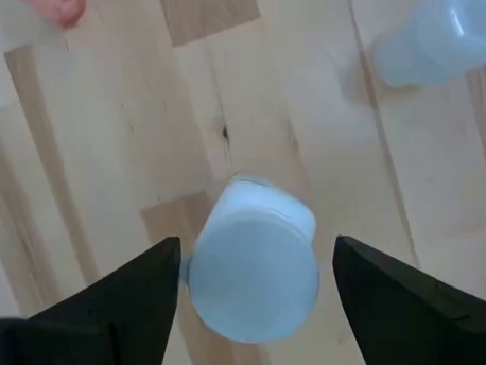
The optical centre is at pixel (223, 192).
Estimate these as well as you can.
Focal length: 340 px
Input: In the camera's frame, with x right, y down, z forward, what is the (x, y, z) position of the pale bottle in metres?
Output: [0.074, -0.051, 0.115]
